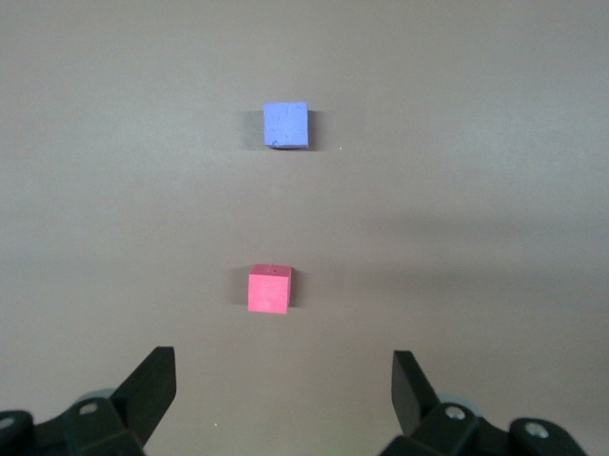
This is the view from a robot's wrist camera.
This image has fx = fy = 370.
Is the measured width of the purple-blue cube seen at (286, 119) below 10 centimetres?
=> yes
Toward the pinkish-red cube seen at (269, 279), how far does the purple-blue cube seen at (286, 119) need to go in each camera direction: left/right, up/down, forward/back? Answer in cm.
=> left by 2.8 centimetres, then down by 23.0 centimetres, then forward by 3.8 centimetres
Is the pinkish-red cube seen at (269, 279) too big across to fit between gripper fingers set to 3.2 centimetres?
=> yes
